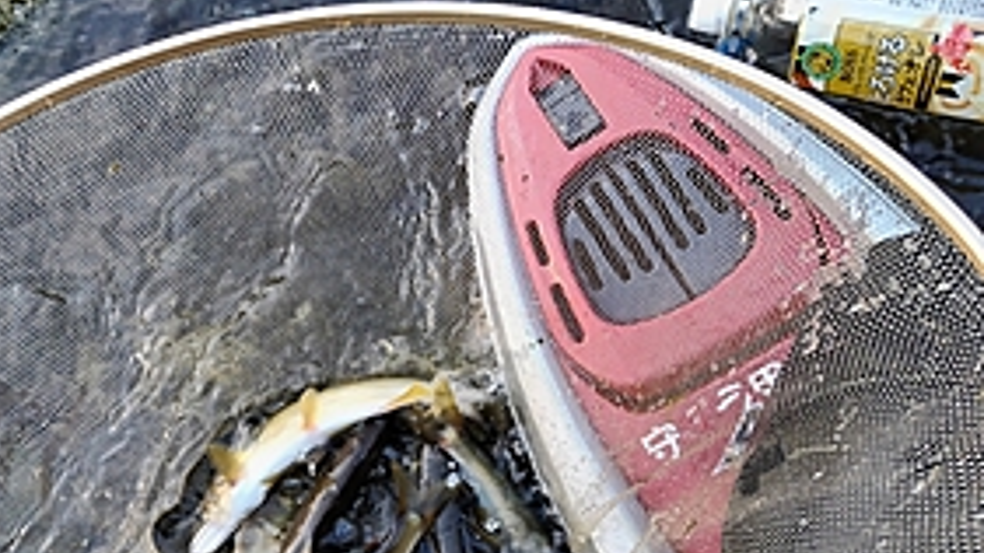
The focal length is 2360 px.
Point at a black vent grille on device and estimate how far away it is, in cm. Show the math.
Location: (649, 229)
Endpoints: (565, 239), (751, 218)
Size in the image = sqrt((751 - 565)^2 + (239 - 218)^2) = 187 px
Actual size ≈ 7.4 cm
Depth = focal length * actual size / size in the image = 2360 * 7.4 / 187 = 93.4 cm
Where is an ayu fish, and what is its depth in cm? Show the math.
Location: (292, 449)
Endpoints: (190, 540), (421, 379)
Size in the image = sqrt((421 - 190)^2 + (540 - 379)^2) = 282 px
Actual size ≈ 12.3 cm
Depth = focal length * actual size / size in the image = 2360 * 12.3 / 282 = 102.9 cm
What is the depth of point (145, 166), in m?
0.981
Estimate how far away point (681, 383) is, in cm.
92.0
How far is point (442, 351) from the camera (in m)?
1.024
